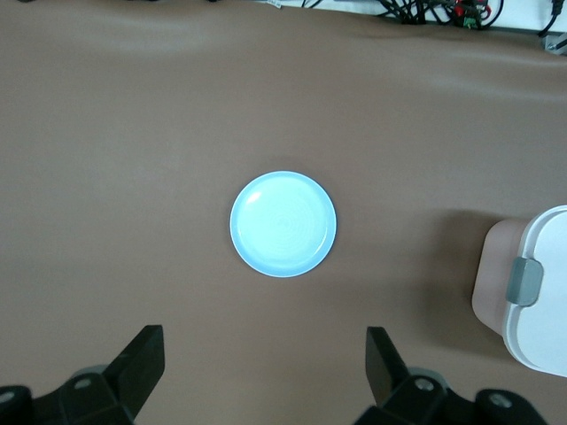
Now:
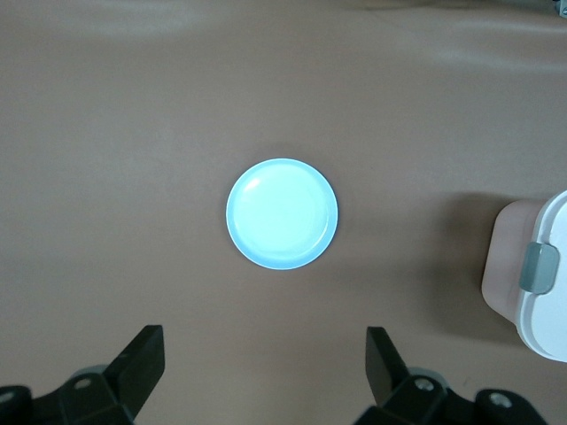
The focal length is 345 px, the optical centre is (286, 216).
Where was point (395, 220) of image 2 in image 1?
[391, 234]
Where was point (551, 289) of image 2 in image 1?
[535, 301]
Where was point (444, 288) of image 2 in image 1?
[436, 300]
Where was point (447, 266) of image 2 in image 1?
[439, 279]
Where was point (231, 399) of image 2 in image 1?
[227, 404]
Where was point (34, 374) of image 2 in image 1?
[35, 372]
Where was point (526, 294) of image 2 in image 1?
[512, 306]
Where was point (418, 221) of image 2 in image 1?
[412, 235]
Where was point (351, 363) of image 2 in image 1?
[345, 371]
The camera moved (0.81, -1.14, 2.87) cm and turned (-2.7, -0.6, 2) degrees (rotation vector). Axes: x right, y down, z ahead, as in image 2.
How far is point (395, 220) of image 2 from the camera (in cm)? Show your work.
Same point in image 1: (391, 234)
Lens distortion: small
Without the rotation = (391, 234) rotated by (2.7, 0.6, -2) degrees = (395, 214)
Disparity in y = 214 − 220 = -6 px, too small to triangulate
Depth ≈ 59.3 cm
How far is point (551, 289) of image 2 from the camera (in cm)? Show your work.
Same point in image 1: (535, 301)
Lens distortion: small
Without the rotation = (535, 301) rotated by (2.7, 0.6, -2) degrees = (541, 276)
Disparity in y = 276 − 289 = -13 px
Pixels from centre = 276 − 216 = 60 px
Depth = (focal length × move down − pixels from centre × move ahead) / disparity = (345 × (-1.14) − 60 × 2.87) / (-13) = (-393.3 − 172.2) / (-13) = -565.5 / (-13) = 43.5 cm
